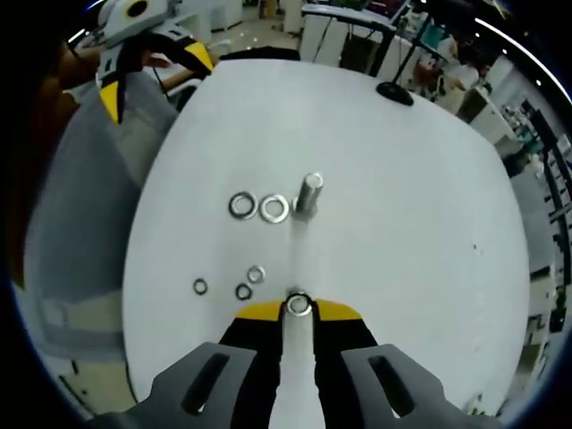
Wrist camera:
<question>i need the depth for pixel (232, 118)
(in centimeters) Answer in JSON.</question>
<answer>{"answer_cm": 27.4}</answer>
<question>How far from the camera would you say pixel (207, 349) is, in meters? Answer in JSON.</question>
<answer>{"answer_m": 0.053}</answer>
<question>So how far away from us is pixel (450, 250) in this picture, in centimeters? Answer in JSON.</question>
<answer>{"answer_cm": 23.0}</answer>
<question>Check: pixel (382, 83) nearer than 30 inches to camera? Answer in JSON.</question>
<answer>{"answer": true}</answer>
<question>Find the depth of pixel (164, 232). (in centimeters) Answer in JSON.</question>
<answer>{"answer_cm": 19.9}</answer>
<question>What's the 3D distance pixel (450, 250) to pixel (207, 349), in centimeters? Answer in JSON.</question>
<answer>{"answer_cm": 34.0}</answer>
